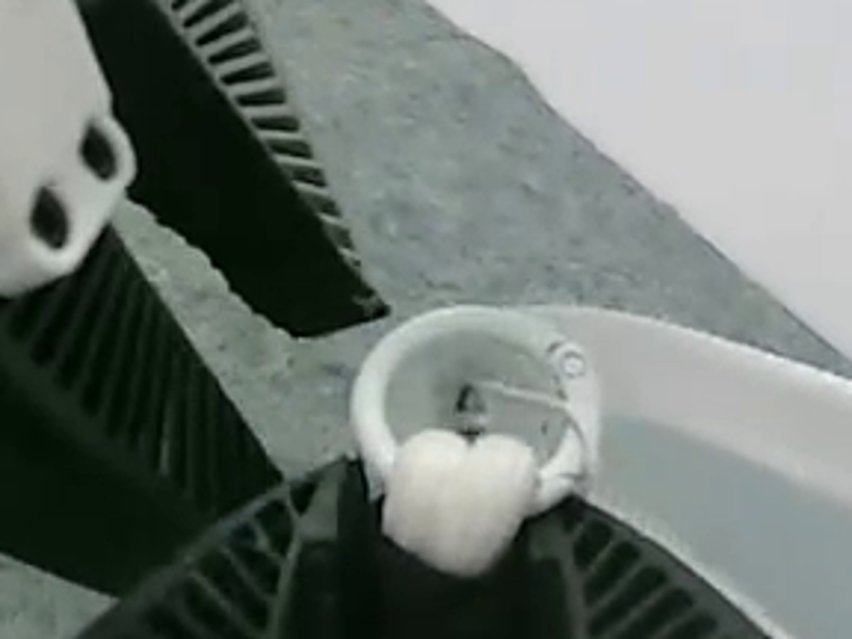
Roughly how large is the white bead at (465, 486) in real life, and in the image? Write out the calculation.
Actual size ≈ 1.4 cm
Endpoints: (410, 548), (510, 436)
Size in the image = √((510 - 410)² + (548 - 436)²) = 150 px
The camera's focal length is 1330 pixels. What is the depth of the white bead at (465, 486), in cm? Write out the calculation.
Distance = focal length × actual size / size in the image = 1330 × 1.4 / 150 = 12.4 cm
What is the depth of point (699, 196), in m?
0.591
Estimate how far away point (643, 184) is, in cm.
60.3
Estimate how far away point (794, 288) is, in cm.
57.4
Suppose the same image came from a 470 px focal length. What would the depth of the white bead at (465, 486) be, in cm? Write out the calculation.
Distance = focal length × actual size / size in the image = 470 × 1.4 / 150 = 4.4 cm
